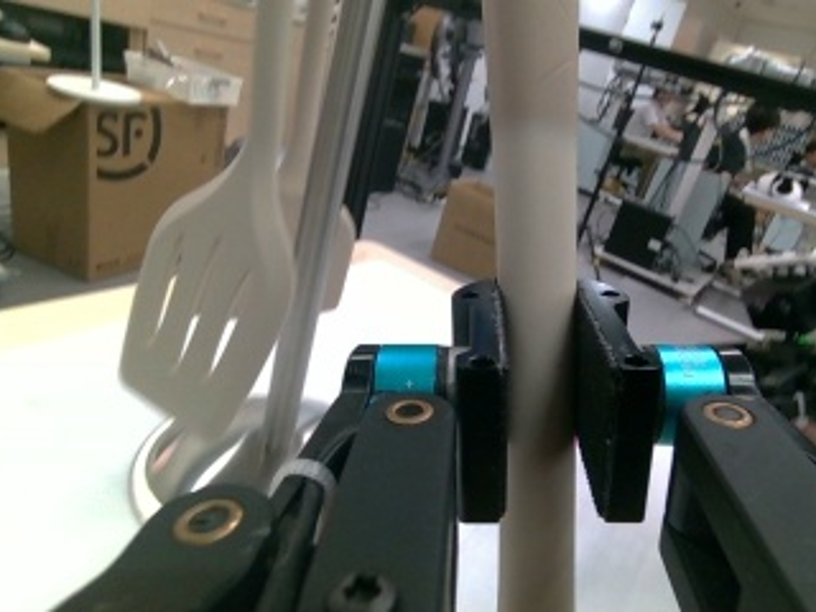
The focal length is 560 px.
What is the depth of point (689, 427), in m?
0.068
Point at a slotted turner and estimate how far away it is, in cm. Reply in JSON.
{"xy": [218, 271], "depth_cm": 22.1}
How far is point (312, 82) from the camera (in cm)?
25.3
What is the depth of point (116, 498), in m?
0.288
